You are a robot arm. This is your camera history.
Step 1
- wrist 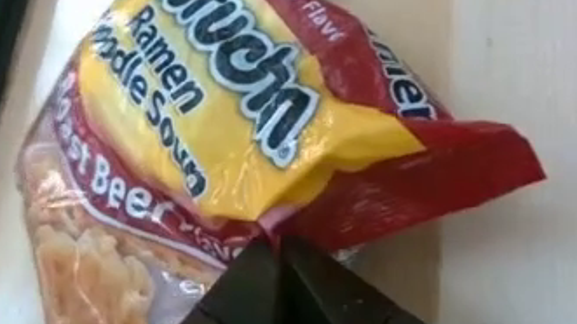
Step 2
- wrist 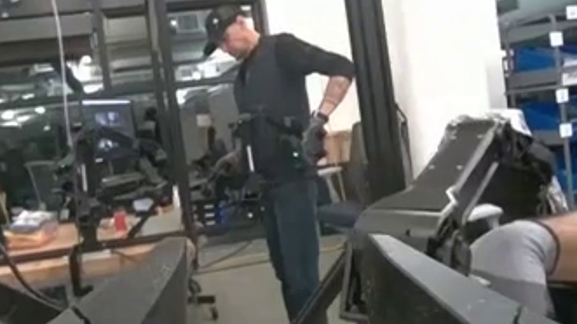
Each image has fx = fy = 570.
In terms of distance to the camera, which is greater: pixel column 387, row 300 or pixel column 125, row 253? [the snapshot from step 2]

pixel column 125, row 253

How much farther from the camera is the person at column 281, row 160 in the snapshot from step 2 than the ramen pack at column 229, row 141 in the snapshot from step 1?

218.7 cm

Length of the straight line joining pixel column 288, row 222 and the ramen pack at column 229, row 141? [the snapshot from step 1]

2.0 cm

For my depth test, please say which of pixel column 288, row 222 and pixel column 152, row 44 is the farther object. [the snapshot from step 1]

pixel column 152, row 44

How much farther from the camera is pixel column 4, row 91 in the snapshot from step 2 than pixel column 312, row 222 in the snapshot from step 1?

409.2 cm

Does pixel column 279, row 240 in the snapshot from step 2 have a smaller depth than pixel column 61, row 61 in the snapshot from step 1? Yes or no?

no

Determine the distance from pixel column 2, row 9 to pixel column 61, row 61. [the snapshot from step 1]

7.2 cm

